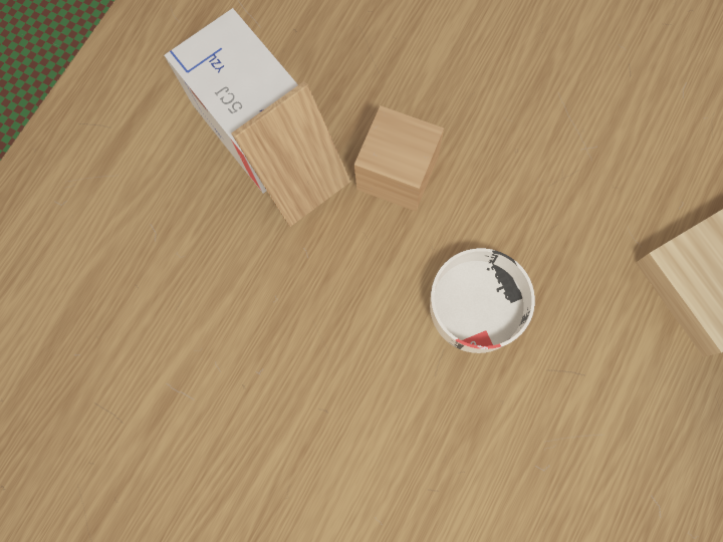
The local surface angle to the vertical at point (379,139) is 90 degrees.
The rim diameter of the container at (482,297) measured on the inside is 48 mm.
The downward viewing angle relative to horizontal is 76 degrees.
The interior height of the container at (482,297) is 17 mm.
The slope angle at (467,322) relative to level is 0 degrees.
